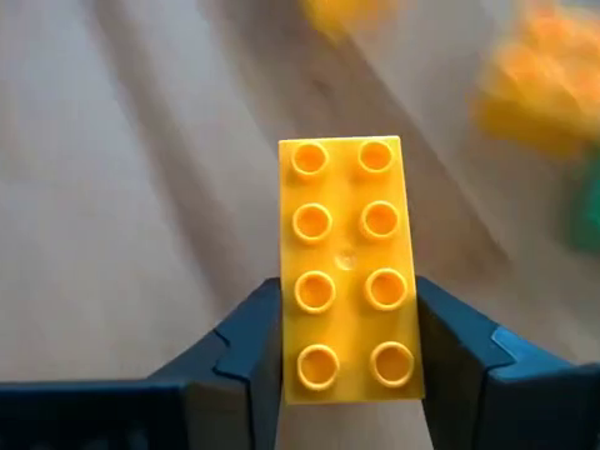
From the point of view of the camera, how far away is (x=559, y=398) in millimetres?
46

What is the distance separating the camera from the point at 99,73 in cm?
17.4

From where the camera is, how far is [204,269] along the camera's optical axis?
140 mm

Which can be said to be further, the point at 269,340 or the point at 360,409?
the point at 360,409

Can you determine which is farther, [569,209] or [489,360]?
[569,209]

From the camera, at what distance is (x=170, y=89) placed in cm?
16.4

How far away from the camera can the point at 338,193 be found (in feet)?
0.318

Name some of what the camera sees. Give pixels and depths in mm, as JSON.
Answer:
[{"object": "yellow eight-stud brick", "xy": [344, 270], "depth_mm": 91}]

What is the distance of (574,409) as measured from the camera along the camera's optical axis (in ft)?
0.143

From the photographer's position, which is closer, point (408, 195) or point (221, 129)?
point (408, 195)

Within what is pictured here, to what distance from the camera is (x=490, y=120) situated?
0.123m

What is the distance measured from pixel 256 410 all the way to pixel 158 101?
0.438ft

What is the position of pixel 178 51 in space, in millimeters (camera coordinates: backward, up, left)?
(-168, 72, 50)

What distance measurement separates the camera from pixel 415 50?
145 millimetres

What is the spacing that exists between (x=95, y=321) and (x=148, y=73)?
101 mm

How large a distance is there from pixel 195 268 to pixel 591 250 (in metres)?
0.124

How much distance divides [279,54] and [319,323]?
11.2 centimetres

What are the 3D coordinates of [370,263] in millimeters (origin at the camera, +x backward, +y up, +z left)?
(-91, -9, -16)
